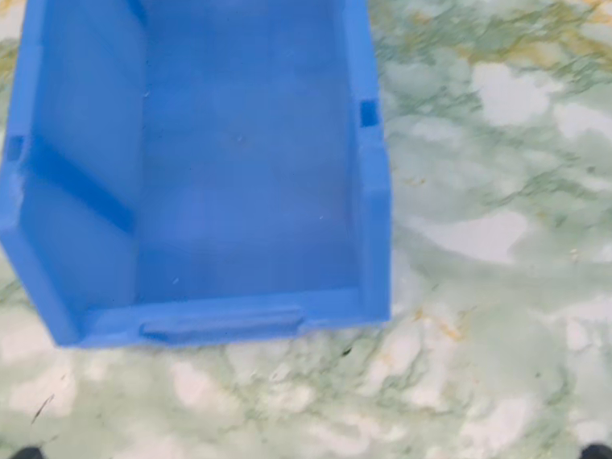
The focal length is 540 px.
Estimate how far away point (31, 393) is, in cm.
28.7
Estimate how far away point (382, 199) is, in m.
0.205
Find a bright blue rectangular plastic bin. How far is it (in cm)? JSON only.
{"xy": [196, 192], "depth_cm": 32.0}
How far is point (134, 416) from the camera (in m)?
0.280
